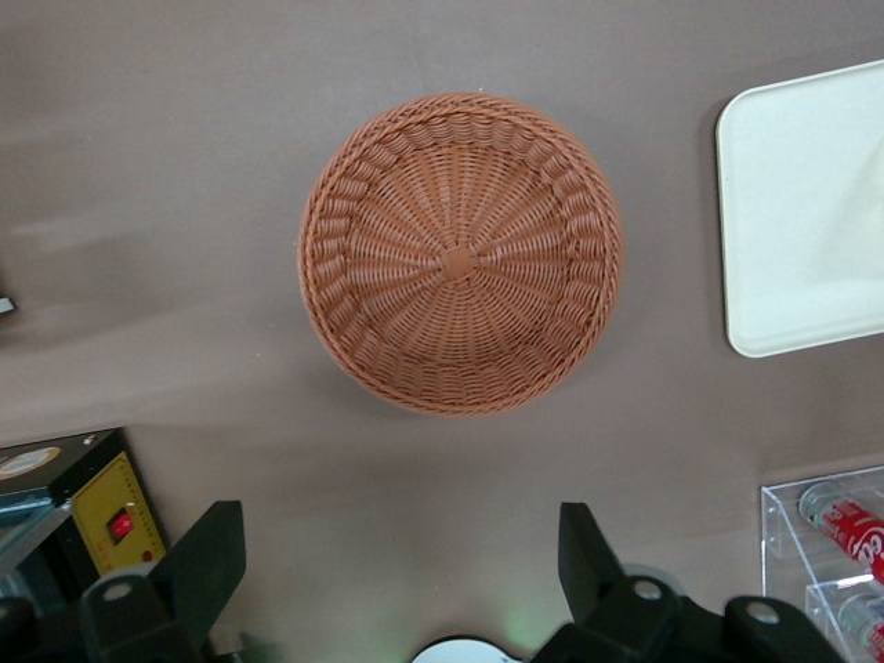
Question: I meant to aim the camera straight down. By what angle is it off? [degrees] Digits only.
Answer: 16

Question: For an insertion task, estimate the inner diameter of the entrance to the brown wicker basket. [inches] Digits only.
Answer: 10.7

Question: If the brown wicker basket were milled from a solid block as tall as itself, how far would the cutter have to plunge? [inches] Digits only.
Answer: 1.9

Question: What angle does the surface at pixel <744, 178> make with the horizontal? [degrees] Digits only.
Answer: 1

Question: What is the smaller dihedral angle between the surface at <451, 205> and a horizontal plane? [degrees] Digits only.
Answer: 2

